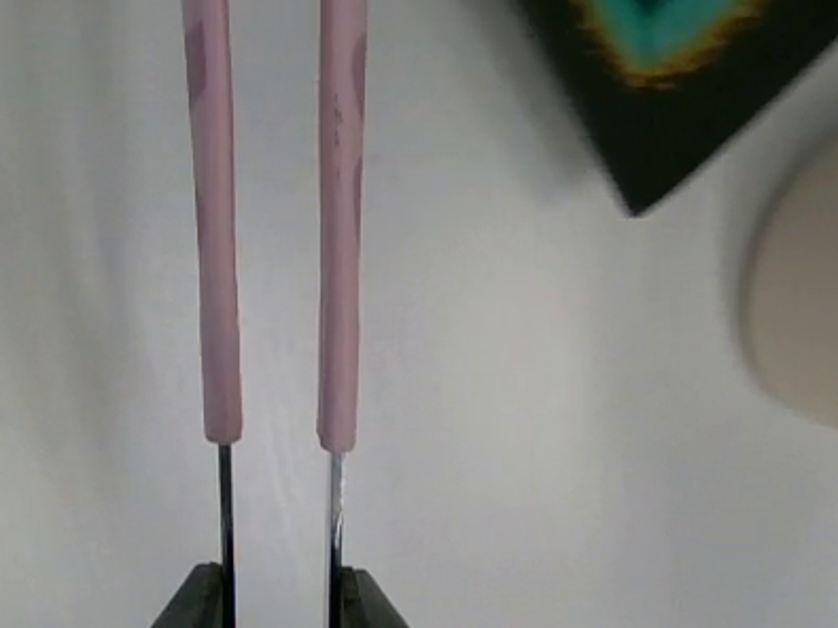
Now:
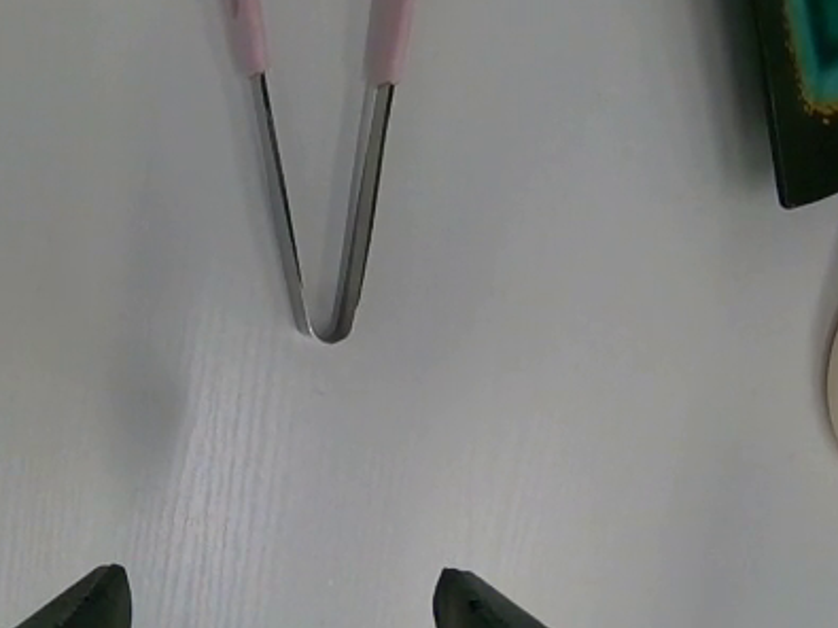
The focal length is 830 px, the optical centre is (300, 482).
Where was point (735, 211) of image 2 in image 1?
[586, 207]
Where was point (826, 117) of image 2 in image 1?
[665, 81]
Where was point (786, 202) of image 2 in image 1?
[631, 208]
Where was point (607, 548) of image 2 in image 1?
[539, 590]
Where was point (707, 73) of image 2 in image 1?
[506, 69]
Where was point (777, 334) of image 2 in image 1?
[675, 313]
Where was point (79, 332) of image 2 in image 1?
out of view
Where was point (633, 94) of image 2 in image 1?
[420, 135]
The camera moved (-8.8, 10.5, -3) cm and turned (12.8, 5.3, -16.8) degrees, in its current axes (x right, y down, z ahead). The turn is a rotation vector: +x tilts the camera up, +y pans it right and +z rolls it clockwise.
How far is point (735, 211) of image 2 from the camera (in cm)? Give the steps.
Same point in image 1: (586, 207)
Lens distortion: small
With the camera's turn undone = (586, 207) rotated by (-12.8, -5.3, 16.8) degrees = (531, 480)
Disparity in y = 480 − 211 = 269 px
Pixels from centre = 480 − 482 = -2 px
Depth = (focal length × move down − pixels from centre × move ahead) / disparity = (830 × 10.5 − (-2) × (-3)) / 269 = (8715 − 6) / 269 = 8709 / 269 = 32.4 cm
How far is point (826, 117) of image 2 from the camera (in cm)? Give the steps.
Same point in image 1: (665, 81)
Lens distortion: small
With the camera's turn undone = (665, 81) rotated by (-12.8, -5.3, 16.8) degrees = (622, 395)
Disparity in y = 395 − 117 = 278 px
Pixels from centre = 395 − 482 = -87 px
Depth = (focal length × move down − pixels from centre × move ahead) / disparity = (830 × 10.5 − (-87) × (-3)) / 278 = (8715 − 261) / 278 = 8454 / 278 = 30.4 cm
